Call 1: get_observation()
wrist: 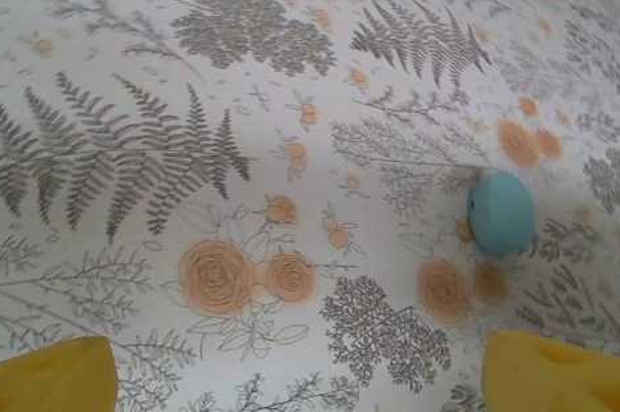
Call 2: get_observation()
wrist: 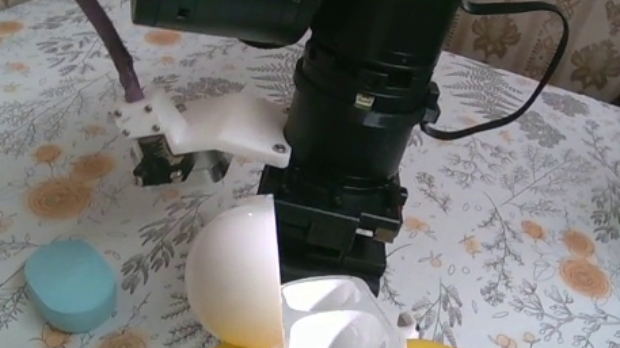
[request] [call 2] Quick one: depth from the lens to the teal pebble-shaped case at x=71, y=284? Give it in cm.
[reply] 29.8 cm.
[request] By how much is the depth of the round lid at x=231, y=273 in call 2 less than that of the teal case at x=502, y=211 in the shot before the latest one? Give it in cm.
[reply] 27.6 cm.
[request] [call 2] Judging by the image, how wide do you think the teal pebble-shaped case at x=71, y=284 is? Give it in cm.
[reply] 6.0 cm.
